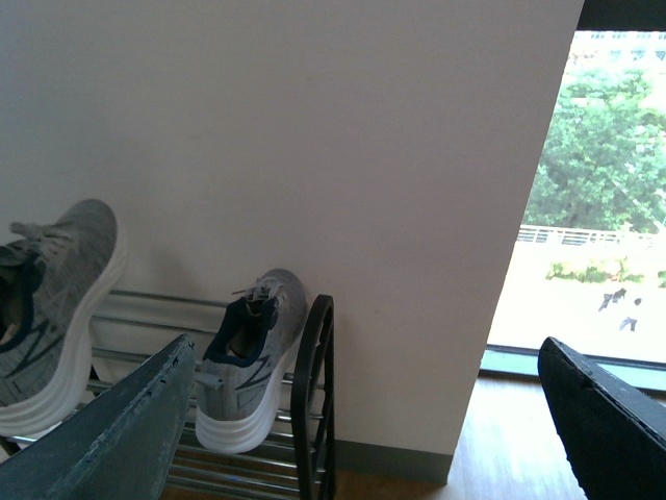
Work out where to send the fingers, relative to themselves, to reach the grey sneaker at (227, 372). 10 centimeters left, 21 centimeters down, 19 centimeters forward
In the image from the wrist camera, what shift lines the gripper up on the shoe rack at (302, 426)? 4 centimeters left, 33 centimeters down
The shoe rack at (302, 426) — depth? 47 centimeters
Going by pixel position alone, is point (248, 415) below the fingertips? yes
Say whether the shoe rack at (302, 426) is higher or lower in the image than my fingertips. lower
